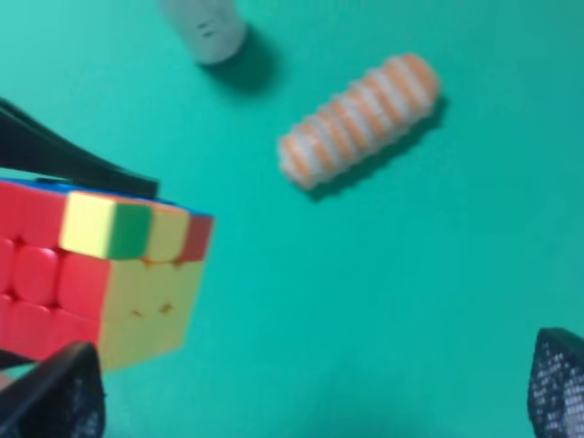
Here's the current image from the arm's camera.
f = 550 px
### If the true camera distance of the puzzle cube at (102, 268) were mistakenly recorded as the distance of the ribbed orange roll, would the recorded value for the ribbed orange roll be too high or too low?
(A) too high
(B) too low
B

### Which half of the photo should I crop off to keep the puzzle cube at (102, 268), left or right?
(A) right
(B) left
A

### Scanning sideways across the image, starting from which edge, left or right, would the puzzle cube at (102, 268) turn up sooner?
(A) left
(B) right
A

